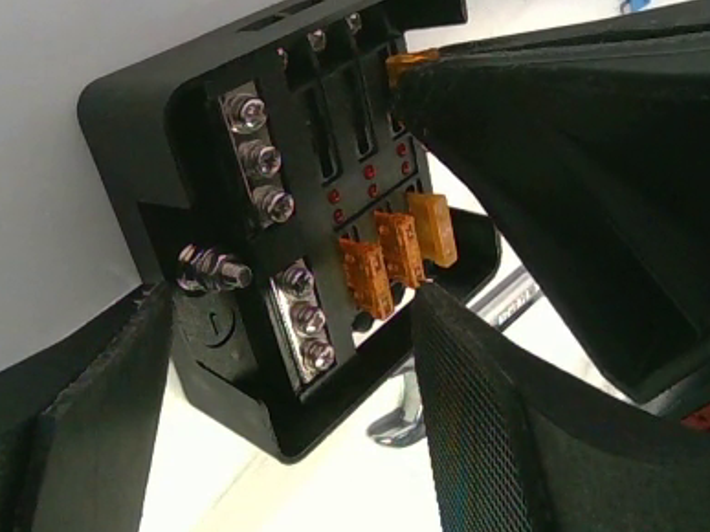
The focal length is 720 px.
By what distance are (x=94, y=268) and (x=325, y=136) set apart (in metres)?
0.056

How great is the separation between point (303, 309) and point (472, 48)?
0.069 meters

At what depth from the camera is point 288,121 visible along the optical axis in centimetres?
14.2

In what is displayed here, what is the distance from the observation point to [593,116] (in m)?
0.129

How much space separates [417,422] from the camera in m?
0.245

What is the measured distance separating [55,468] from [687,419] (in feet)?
0.341

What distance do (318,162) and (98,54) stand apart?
5.0 cm

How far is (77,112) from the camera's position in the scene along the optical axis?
0.135 metres

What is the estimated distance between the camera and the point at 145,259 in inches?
5.79

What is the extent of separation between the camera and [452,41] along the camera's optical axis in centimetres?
22.0

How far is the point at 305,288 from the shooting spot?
15.2cm

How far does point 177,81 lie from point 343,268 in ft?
0.197

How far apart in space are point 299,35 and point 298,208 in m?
0.035

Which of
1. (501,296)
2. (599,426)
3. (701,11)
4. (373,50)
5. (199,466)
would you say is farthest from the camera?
(501,296)

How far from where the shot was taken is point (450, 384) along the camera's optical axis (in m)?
0.118

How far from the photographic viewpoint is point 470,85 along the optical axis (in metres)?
0.143

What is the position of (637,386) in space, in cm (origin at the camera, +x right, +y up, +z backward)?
(5.3, -2.2, -14.2)

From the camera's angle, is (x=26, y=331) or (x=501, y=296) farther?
(x=501, y=296)

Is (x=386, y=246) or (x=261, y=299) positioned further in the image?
(x=386, y=246)

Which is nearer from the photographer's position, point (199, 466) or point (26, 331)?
point (26, 331)

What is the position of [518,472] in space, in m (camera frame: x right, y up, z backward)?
(0.018, -0.023, -0.083)

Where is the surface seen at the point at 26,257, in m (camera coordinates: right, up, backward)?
(-0.064, 0.001, -0.135)

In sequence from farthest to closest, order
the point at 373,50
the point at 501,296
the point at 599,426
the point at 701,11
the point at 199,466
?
the point at 501,296, the point at 199,466, the point at 373,50, the point at 701,11, the point at 599,426
